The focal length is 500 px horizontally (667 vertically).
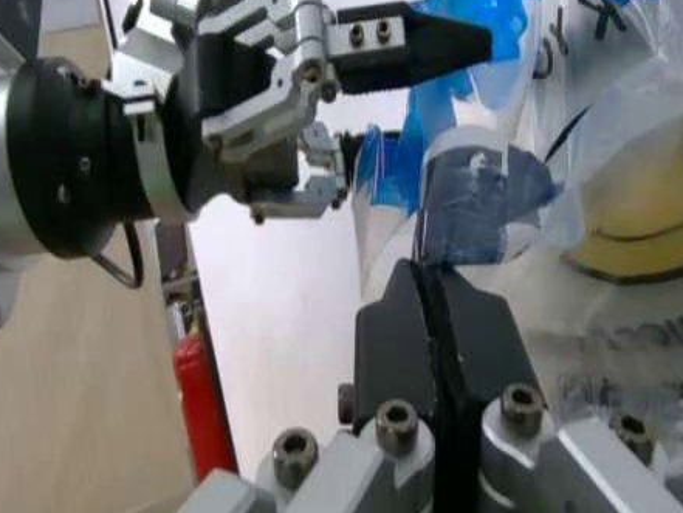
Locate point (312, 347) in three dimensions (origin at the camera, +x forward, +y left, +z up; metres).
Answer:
(0.690, 0.040, -0.094)

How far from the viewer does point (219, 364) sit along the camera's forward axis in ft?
3.042

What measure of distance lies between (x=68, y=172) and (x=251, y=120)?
0.083 m

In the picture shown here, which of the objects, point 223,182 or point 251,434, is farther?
point 251,434

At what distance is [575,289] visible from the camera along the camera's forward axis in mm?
362

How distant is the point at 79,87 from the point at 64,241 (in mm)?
51

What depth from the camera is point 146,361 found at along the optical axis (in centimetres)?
204.1

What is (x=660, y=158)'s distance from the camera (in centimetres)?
30.9

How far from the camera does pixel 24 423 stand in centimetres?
185.0

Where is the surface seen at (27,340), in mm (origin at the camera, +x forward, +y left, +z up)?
(1871, 1136, -228)

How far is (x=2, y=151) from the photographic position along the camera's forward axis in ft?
0.715

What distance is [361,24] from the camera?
215 millimetres

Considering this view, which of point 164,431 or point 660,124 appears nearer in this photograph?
point 660,124

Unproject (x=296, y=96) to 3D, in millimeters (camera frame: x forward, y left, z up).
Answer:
(207, 18, 48)

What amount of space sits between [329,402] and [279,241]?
0.181m

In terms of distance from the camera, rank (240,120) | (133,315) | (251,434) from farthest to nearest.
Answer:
1. (133,315)
2. (251,434)
3. (240,120)

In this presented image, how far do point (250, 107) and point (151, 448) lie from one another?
6.732 ft

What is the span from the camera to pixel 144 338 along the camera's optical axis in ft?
6.708

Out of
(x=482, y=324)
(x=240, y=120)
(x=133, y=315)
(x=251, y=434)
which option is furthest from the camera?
(x=133, y=315)

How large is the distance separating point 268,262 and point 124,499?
1.594m

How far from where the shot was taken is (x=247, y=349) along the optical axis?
835 mm

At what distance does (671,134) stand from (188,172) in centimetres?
28.2

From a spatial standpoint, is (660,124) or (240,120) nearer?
(240,120)
